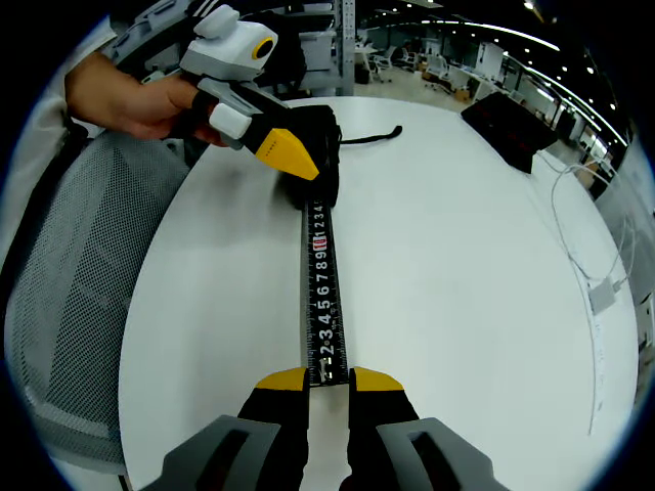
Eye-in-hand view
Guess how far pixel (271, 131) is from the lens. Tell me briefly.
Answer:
13.4 cm or so.
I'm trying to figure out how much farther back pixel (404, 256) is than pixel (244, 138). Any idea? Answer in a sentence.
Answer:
Depth difference is 3.9 cm.
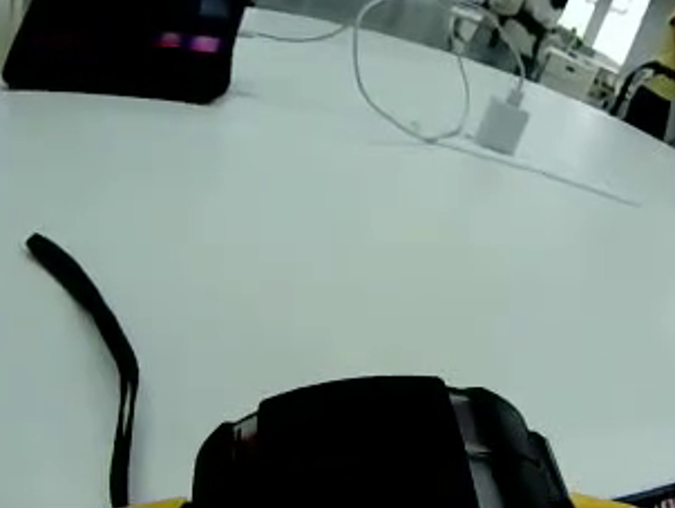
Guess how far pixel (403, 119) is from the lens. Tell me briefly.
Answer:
49.1 cm or so.
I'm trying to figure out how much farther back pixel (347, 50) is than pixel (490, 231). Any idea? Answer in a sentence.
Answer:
Depth difference is 38.5 cm.
